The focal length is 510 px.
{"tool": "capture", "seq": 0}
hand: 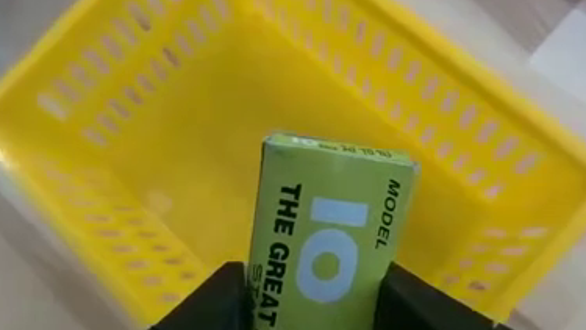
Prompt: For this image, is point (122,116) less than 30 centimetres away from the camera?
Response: yes

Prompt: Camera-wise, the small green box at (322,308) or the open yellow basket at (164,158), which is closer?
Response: the small green box

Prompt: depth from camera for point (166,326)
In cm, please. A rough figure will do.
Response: about 7 centimetres

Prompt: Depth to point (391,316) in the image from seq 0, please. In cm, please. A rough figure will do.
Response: about 9 centimetres

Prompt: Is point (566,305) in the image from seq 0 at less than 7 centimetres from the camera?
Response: no

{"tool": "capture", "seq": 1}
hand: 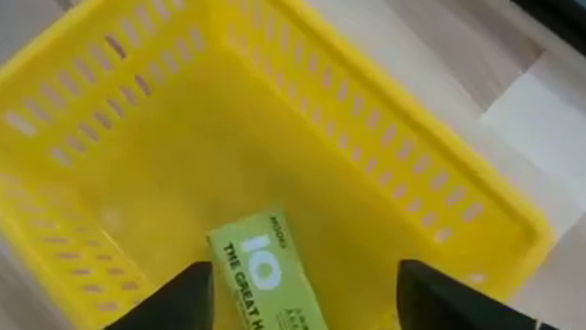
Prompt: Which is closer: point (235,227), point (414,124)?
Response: point (414,124)

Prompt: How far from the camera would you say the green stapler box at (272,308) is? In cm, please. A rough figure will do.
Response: about 17 centimetres

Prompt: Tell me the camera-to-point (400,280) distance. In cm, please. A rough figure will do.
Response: about 11 centimetres

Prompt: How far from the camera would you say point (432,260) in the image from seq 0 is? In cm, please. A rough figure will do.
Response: about 18 centimetres

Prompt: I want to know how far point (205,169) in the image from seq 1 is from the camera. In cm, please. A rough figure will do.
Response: about 21 centimetres

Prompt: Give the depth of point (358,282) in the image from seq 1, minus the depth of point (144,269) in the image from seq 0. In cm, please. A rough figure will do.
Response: 4 centimetres

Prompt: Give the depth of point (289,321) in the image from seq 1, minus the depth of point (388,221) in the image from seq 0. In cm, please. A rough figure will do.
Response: 8 centimetres

